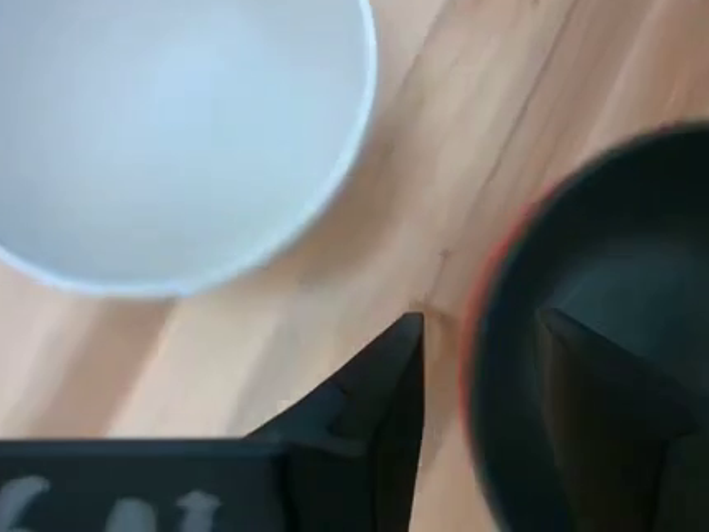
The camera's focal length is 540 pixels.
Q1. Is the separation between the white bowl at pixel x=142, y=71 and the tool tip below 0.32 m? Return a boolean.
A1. True

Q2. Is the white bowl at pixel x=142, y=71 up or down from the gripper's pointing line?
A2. Up

